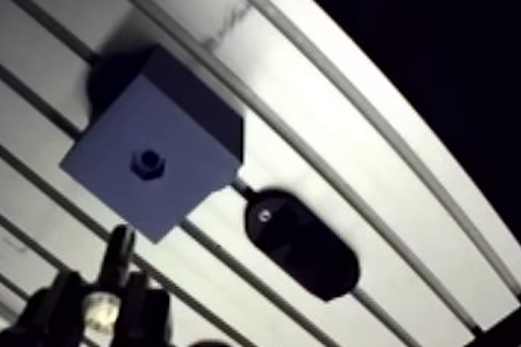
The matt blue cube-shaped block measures 7.5cm across.
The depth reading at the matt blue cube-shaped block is 31.6cm.
